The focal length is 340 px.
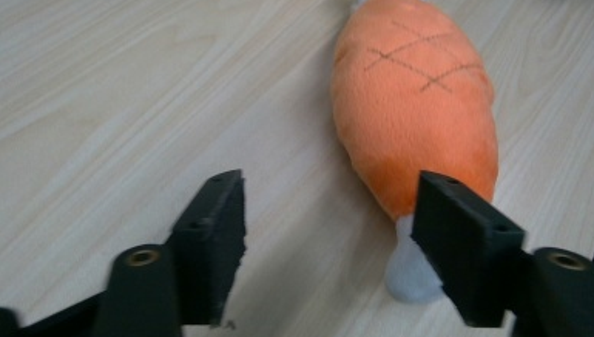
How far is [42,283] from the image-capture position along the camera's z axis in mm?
138

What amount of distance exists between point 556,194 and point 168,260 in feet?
0.676

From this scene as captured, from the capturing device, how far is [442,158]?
0.424 feet

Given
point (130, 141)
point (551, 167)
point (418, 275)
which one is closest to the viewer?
point (418, 275)

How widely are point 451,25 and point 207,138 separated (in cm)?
13.2

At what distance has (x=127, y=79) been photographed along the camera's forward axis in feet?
0.596

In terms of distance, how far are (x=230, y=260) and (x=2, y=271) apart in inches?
4.76

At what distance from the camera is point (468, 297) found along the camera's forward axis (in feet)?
0.241

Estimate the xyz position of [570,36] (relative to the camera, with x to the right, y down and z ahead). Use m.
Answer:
(0.194, -0.094, 0.236)

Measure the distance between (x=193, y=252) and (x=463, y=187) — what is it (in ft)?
0.229

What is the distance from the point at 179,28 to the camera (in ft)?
0.655

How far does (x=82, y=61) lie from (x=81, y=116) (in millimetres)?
36

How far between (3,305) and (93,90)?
0.346 ft

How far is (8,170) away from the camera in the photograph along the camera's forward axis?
155 millimetres

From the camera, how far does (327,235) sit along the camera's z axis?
159 mm

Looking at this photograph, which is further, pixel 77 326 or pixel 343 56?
pixel 343 56

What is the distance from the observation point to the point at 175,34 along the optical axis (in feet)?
0.647

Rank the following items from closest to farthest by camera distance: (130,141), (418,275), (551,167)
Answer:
1. (418,275)
2. (130,141)
3. (551,167)

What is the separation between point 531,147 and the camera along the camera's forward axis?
193 millimetres

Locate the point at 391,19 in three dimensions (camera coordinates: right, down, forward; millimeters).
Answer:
(44, -70, 157)

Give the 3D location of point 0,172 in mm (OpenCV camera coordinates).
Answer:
(-136, 2, 155)

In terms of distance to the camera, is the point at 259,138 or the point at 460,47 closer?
the point at 460,47

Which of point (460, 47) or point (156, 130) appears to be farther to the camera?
point (156, 130)
